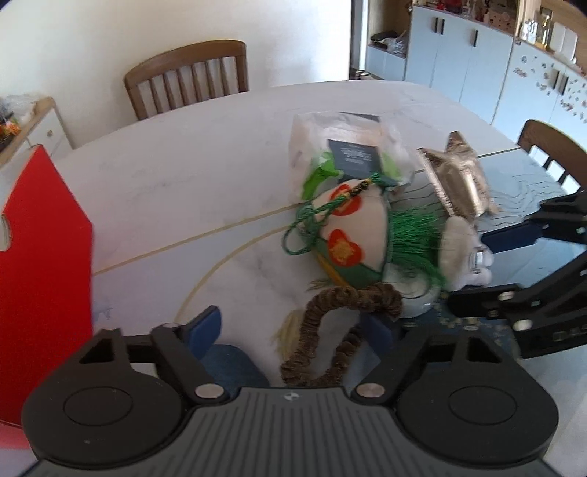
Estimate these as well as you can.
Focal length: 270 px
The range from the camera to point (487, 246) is 17.5 centimeters.
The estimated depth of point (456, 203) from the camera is 19.6 centimeters.
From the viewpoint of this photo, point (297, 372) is 13.5 centimeters away.
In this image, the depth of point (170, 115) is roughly 38.2 centimeters.
